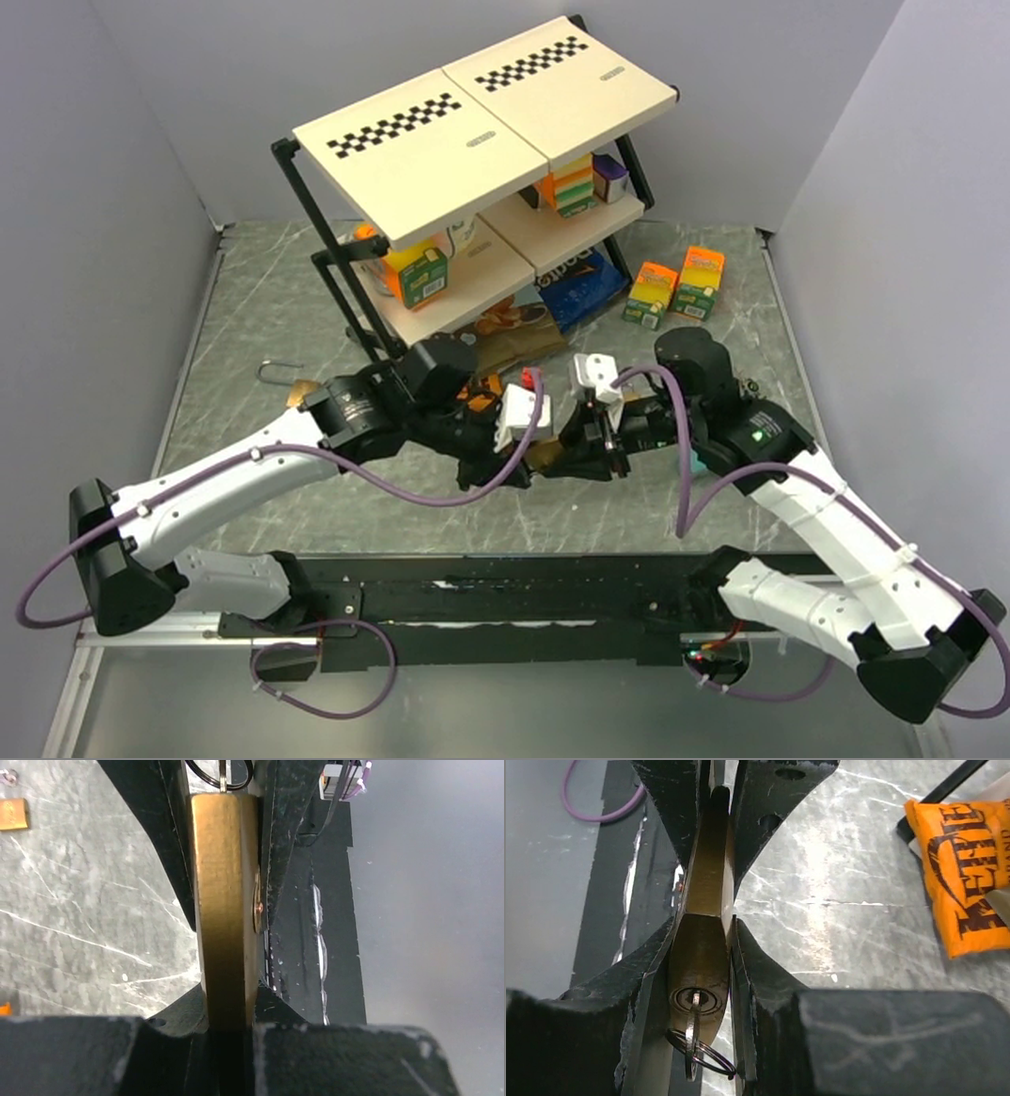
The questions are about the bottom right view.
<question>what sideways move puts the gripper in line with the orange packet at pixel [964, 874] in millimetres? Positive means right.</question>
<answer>247</answer>
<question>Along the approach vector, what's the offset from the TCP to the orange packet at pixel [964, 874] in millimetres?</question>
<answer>156</answer>
